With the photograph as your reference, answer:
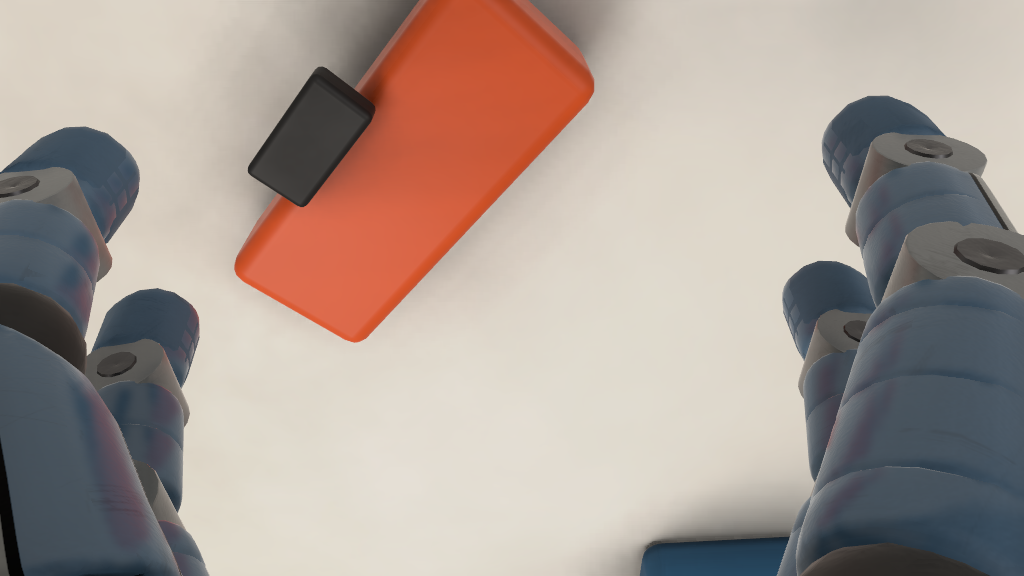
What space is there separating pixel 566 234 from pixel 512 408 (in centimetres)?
9.2

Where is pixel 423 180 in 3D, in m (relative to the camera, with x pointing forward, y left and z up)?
(0.185, 0.025, 0.031)

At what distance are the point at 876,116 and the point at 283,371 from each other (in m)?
0.234

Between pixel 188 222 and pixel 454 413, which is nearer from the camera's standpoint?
pixel 188 222

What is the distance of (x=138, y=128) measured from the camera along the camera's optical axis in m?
0.209

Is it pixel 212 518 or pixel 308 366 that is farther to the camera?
pixel 212 518

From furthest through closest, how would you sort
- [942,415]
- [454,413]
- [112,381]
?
[454,413], [112,381], [942,415]

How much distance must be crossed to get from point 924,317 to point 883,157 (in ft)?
0.143

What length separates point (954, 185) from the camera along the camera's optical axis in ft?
0.295

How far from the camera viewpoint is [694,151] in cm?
22.1

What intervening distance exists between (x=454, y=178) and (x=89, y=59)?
119 millimetres

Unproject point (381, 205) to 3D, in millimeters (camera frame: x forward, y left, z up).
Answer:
(189, 38, 24)

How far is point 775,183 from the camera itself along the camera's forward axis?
0.230 meters

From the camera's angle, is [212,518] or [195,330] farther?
[212,518]

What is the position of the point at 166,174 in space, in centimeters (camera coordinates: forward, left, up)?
(21.8, 11.7, 3.8)

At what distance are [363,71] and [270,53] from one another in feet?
0.092

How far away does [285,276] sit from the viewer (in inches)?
7.96

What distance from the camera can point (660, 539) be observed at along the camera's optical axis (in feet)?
1.149

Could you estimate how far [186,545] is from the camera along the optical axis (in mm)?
93

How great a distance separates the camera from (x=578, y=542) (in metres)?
0.349

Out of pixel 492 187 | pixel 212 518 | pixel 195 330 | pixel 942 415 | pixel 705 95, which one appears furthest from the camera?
pixel 212 518

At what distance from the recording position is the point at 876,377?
0.063 m

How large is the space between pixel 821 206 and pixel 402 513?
0.791 ft
